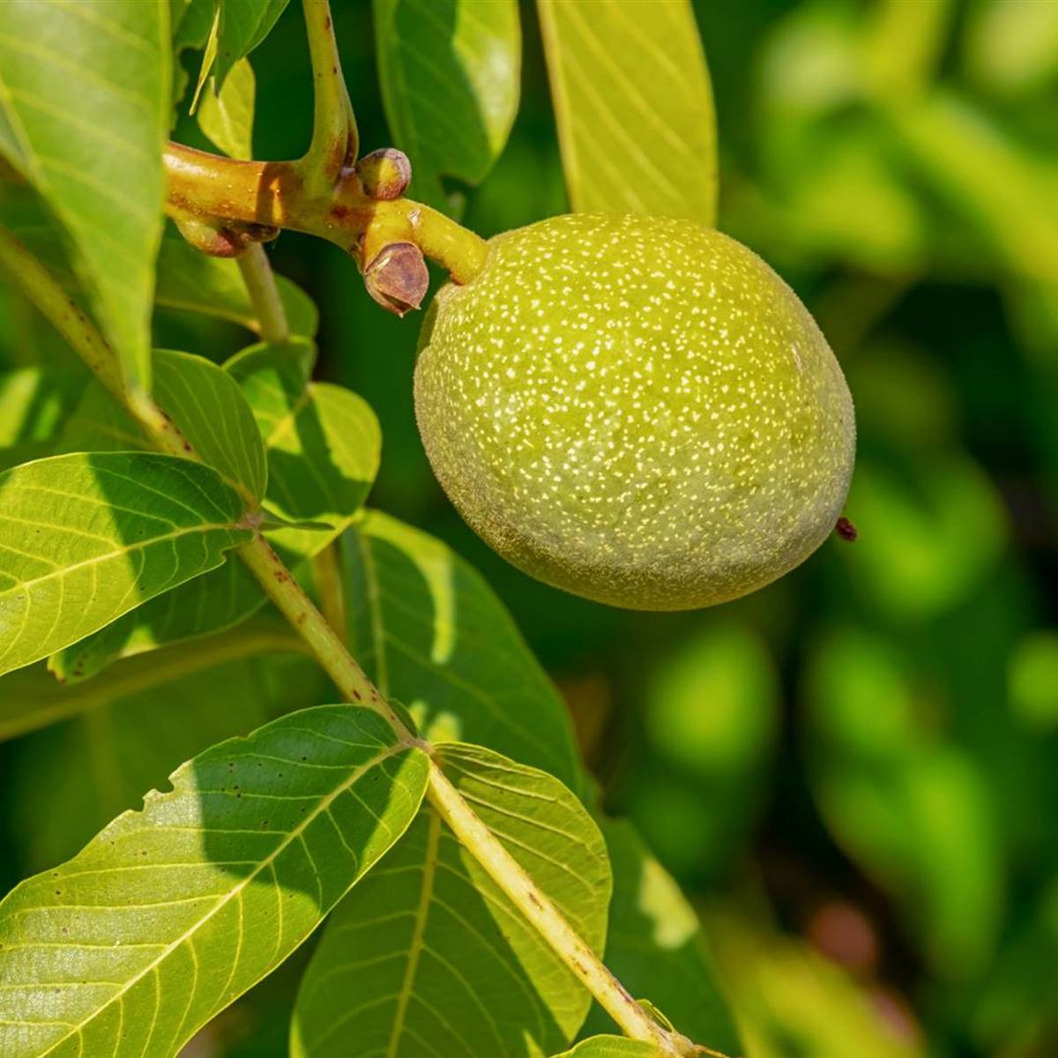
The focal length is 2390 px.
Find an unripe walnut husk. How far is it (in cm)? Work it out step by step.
Position in the image: (634, 411)
Edge pixels: (428, 316), (840, 509)
Apparent size = √((840 - 428)² + (509 - 316)²) = 455 px
Real size ≈ 4.8 cm
Depth = focal length × real size / apparent size = 2390 × 4.8 / 455 = 25.2 cm
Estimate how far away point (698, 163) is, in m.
0.314
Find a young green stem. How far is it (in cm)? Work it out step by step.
Position in the image: (310, 206)
Edge pixels: (167, 171), (488, 250)
Apparent size = √((488 - 167)² + (250 - 171)²) = 331 px
Real size ≈ 3.5 cm
Depth = focal length × real size / apparent size = 2390 × 3.5 / 331 = 25.3 cm
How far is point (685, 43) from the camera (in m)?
0.307
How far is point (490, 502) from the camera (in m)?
0.252
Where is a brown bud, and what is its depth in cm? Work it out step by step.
Position in the image: (222, 234)
Edge pixels: (180, 231), (273, 238)
Apparent size = √((273 - 180)² + (238 - 231)²) = 93 px
Real size ≈ 1.0 cm
Depth = focal length × real size / apparent size = 2390 × 1.0 / 93 = 25.7 cm
